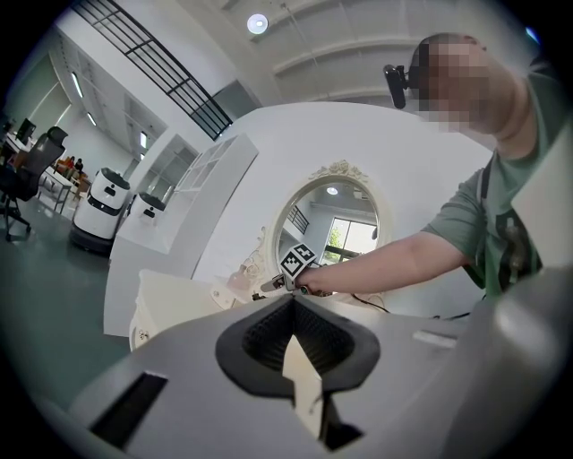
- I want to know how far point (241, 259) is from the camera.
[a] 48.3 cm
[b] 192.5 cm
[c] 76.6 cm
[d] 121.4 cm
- c
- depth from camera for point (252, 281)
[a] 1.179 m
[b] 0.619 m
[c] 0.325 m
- b
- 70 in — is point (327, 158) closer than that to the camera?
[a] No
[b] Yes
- b
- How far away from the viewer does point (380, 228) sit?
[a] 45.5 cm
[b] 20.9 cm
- a
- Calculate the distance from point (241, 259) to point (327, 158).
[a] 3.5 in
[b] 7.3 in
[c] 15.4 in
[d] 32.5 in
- d
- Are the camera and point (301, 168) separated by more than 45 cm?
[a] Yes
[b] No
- a
